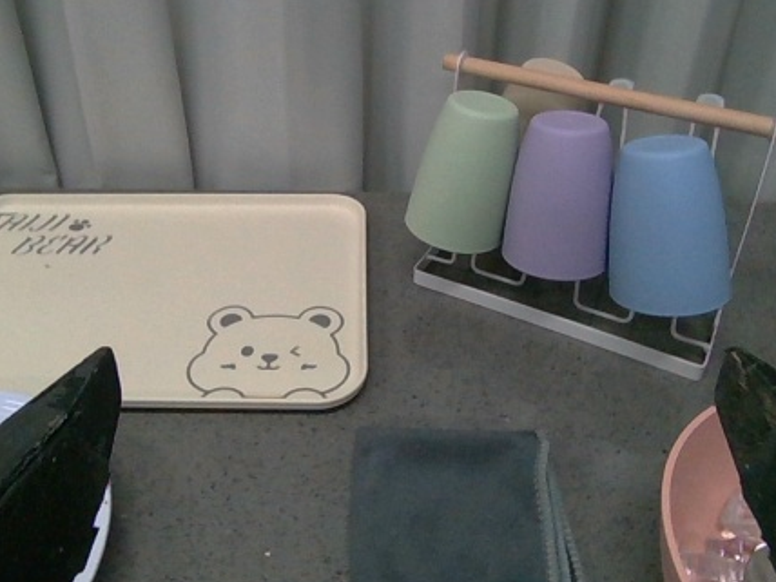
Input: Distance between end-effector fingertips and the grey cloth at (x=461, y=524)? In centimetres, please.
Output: 34.4
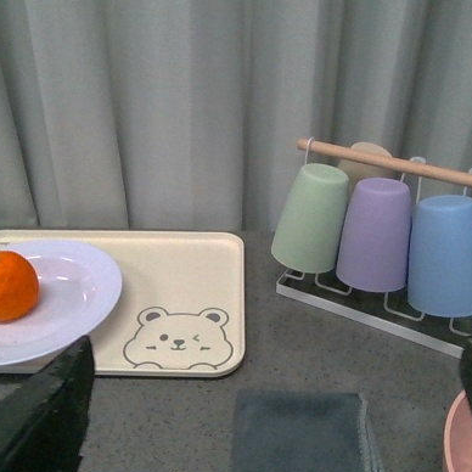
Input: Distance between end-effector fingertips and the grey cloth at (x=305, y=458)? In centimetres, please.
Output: 34.3
